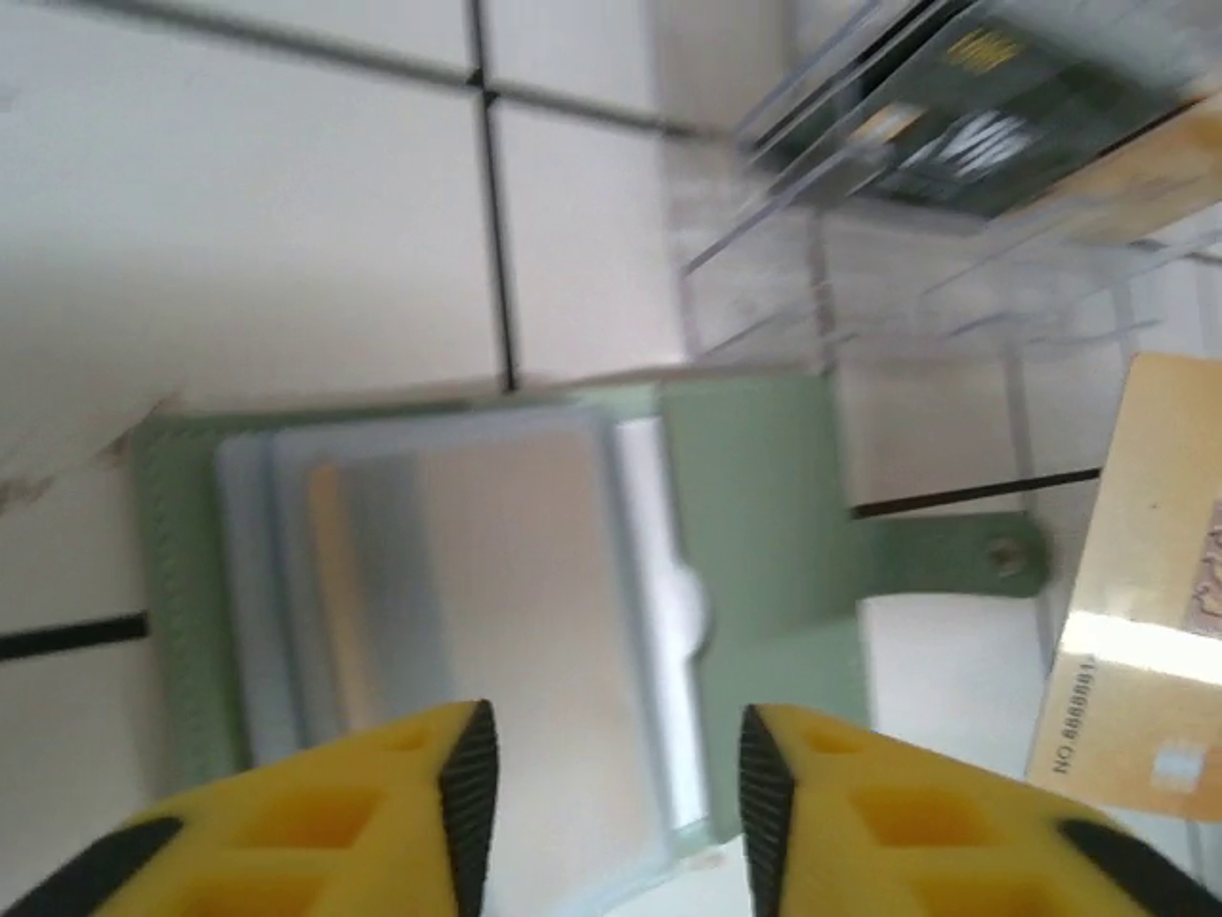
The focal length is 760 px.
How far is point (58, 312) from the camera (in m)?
0.113
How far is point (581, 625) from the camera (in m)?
0.150
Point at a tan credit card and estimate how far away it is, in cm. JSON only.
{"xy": [1131, 721], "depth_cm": 14.2}
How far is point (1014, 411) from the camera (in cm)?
26.6
